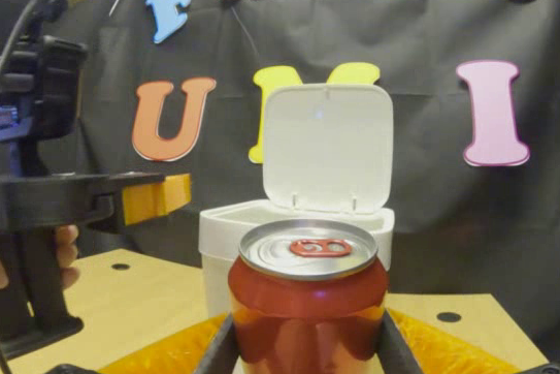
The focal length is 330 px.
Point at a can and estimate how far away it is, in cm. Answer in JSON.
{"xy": [309, 280], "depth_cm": 9.9}
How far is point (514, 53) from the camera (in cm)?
67.8
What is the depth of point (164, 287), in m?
0.717
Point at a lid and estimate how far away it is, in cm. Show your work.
Position in the image: (328, 132)
Edges: (263, 148), (392, 148)
Span in the image = 392 - 263 = 129 px
True span: about 19.3 cm
Depth = focal length * true span / span in the image = 330 * 19.3 / 129 = 49.4 cm
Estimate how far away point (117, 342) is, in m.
0.430
